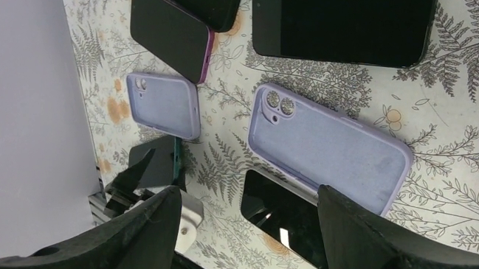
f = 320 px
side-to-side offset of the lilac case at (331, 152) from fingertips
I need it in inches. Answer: right 2.8 inches
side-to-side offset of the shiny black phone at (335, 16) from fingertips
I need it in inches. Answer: right 2.5 inches
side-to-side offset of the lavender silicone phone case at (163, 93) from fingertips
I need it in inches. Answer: left 4.6 inches
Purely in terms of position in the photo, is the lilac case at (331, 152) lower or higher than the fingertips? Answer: higher
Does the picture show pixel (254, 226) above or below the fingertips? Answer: below
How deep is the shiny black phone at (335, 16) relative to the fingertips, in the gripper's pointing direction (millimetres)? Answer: approximately 150 millimetres
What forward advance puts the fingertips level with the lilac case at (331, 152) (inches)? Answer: approximately 3.8 inches
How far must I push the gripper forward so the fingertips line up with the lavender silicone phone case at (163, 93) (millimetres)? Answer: approximately 254 millimetres
